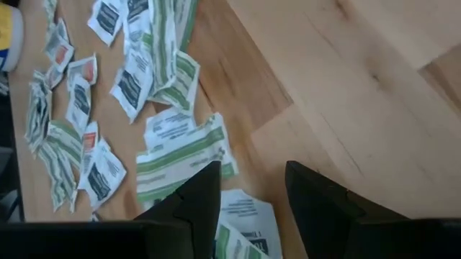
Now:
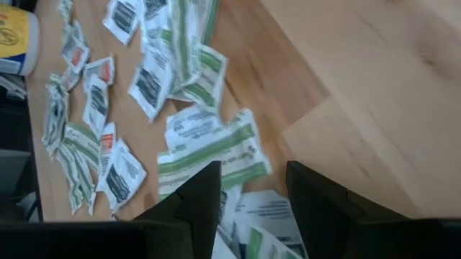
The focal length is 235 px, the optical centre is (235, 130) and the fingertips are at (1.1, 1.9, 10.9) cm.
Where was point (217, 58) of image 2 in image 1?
[191, 64]
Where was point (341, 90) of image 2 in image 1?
[302, 98]
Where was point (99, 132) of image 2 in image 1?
[81, 130]
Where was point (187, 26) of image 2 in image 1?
[166, 32]
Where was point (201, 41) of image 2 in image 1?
[178, 47]
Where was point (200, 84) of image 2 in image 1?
[177, 88]
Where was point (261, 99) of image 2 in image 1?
[233, 104]
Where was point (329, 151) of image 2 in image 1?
[290, 154]
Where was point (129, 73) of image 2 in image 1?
[111, 73]
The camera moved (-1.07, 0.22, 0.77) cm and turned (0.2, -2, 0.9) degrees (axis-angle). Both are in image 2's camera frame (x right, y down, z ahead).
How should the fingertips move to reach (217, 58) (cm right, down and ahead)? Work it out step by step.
In image 1: (191, 64)
Lens distortion: small
With the camera's turn undone = (191, 64) rotated by (-0.2, 2, -0.9) degrees = (198, 66)
Shift in x = 198 − 217 = -19 px
Pixels from centre = 198 − 235 = -37 px
Depth = (focal length × move right − pixels from centre × move ahead) / shift = (235 × (-1.07) − (-37) × 0.77) / (-19) = (-251.45 − (-28.49)) / (-19) = -222.96 / (-19) = 11.7 cm
Right of the camera = (x − centre x) × depth / focal length = (217 − 235) × 11.7 / 235 = -0.9 cm
Down from the camera = (y − centre y) × depth / focal length = (58 − 130) × 11.7 / 235 = -3.6 cm
From the fingertips = (right, down, depth) − fingertips = (-0.9, -3.6, 11.7) − (1.1, 1.9, 10.9) = (-2.0, -5.5, 0.8) cm
Would closing now pinch that exact spot? no
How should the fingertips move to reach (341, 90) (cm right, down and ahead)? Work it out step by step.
In image 1: (302, 98)
Lens distortion: small
With the camera's turn undone = (302, 98) rotated by (-0.2, 2, -0.9) degrees = (310, 97)
Shift in x = 310 − 341 = -31 px
Pixels from centre = 310 − 235 = 75 px
Depth = (focal length × move right − pixels from centre × move ahead) / shift = (235 × (-1.07) − 75 × 0.77) / (-31) = (-251.45 − 57.75) / (-31) = -309.2 / (-31) = 10.0 cm
Right of the camera = (x − centre x) × depth / focal length = (341 − 235) × 10.0 / 235 = 4.5 cm
Down from the camera = (y − centre y) × depth / focal length = (90 − 130) × 10.0 / 235 = -1.7 cm
From the fingertips = (right, down, depth) − fingertips = (4.5, -1.7, 10.0) − (1.1, 1.9, 10.9) = (3.4, -3.6, -0.9) cm
Would closing now pinch that exact spot? no
